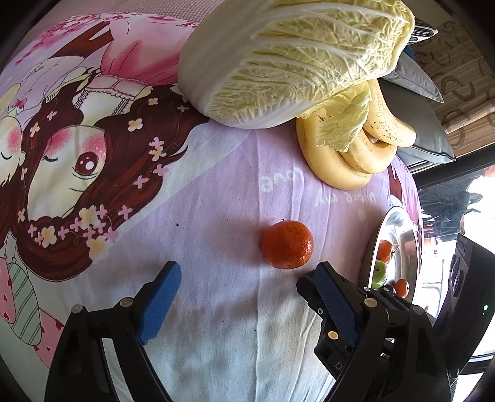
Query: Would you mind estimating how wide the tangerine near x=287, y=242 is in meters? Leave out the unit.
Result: 0.038
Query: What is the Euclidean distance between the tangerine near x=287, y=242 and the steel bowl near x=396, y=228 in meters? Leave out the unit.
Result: 0.264
